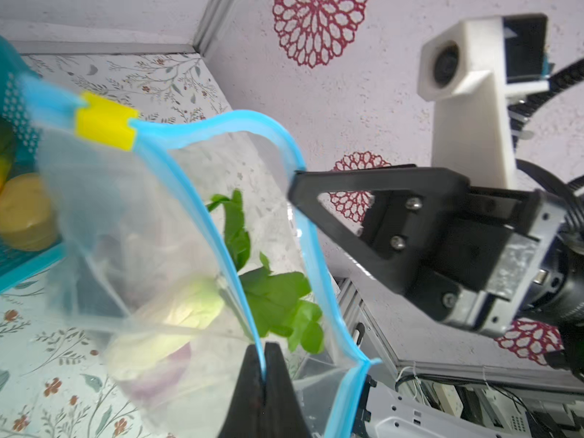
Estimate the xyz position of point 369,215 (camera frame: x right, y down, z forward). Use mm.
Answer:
(48, -2, 165)

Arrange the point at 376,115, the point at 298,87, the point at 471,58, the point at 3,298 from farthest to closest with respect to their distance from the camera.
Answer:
1. the point at 298,87
2. the point at 376,115
3. the point at 3,298
4. the point at 471,58

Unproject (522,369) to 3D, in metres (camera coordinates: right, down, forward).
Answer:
(0.503, 0.309, 0.609)

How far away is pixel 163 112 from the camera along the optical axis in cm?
48.5

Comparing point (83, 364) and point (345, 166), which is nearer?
point (83, 364)

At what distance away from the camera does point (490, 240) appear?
125 mm

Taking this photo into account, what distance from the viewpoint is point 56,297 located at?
27.9 centimetres

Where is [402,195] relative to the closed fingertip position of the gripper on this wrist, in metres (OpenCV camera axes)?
(0.074, -0.063, 0.054)

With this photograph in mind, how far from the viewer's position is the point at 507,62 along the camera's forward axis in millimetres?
140

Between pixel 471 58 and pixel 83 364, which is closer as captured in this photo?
pixel 471 58

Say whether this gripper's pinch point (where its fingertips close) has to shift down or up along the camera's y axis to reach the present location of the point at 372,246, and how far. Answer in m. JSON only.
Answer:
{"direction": "up", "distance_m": 0.034}

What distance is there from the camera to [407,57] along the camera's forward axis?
1.535 ft

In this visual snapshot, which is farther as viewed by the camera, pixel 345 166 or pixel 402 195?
pixel 345 166

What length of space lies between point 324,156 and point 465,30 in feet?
1.630

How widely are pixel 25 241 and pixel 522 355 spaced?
915 mm

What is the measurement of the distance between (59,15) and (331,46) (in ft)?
1.649

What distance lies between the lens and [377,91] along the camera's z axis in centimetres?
51.4

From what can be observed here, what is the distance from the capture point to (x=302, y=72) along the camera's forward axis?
1.862 feet

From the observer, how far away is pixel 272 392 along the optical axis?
6.7 centimetres

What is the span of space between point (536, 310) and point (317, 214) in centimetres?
14.0

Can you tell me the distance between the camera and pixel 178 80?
1.767ft

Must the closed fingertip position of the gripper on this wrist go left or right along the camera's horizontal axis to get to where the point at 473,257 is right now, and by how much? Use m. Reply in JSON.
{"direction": "right", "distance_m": 0.099}

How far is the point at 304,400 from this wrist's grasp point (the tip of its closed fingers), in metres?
0.347

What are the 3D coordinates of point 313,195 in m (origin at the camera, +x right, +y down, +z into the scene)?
(0.011, -0.012, 0.136)

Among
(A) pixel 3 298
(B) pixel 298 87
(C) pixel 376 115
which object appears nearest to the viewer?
(A) pixel 3 298

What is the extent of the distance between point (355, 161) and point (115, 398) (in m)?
0.595

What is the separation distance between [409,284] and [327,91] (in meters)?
0.516
